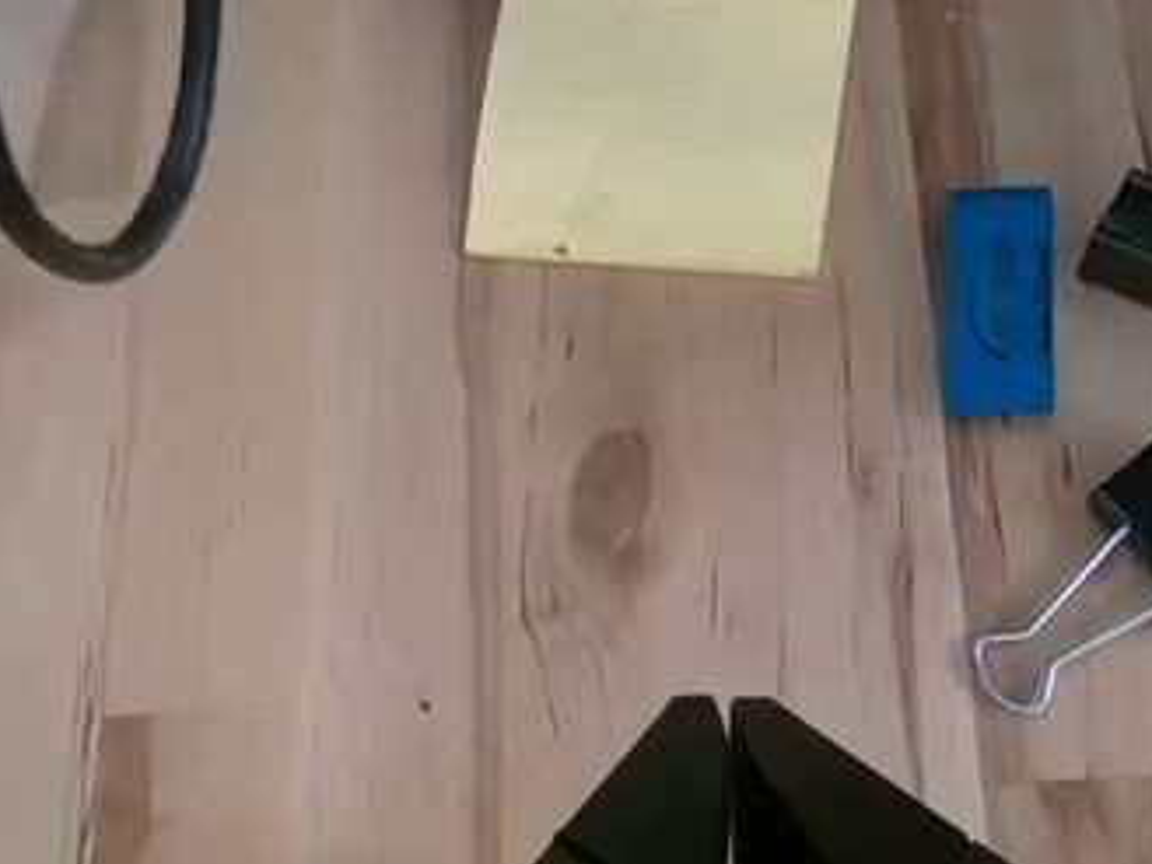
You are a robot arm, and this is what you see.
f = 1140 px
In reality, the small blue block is 0.8 inches wide.
